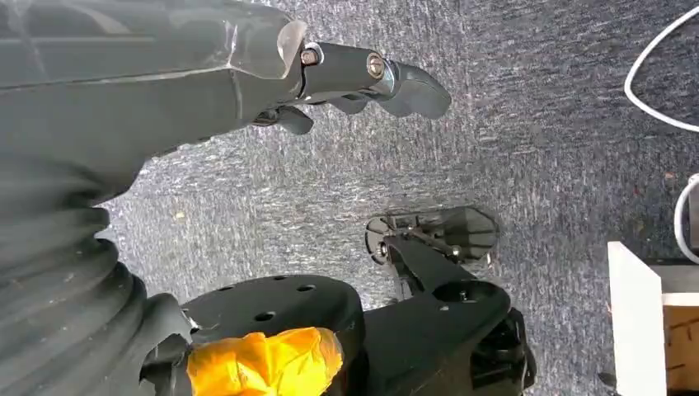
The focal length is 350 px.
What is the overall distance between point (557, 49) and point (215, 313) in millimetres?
472

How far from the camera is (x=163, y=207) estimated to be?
75.2cm

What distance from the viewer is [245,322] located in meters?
0.126

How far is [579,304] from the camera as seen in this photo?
1.529ft

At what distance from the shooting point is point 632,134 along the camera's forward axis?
410mm

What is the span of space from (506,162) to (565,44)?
0.506 ft

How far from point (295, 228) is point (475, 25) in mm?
417

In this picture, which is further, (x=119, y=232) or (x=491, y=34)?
(x=119, y=232)

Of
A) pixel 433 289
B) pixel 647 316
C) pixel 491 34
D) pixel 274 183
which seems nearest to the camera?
pixel 433 289

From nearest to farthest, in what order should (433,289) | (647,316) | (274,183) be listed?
1. (433,289)
2. (647,316)
3. (274,183)

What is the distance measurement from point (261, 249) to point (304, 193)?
151 millimetres

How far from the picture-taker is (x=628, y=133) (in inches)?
16.20

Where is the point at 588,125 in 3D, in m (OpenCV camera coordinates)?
(0.283, -0.090, 0.425)

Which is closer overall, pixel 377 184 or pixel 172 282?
pixel 377 184

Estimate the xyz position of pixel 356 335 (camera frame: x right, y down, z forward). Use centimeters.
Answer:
(0.0, 5.1, 13.2)

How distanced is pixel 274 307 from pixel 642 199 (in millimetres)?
470

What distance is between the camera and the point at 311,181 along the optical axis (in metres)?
0.595

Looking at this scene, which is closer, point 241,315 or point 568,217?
point 241,315

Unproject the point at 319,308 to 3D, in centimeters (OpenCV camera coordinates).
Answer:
(-1.4, 4.1, 13.4)

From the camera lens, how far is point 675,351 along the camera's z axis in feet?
1.376

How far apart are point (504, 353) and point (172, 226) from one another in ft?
2.409

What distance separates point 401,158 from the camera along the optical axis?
526 millimetres

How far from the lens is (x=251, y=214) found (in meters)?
0.661
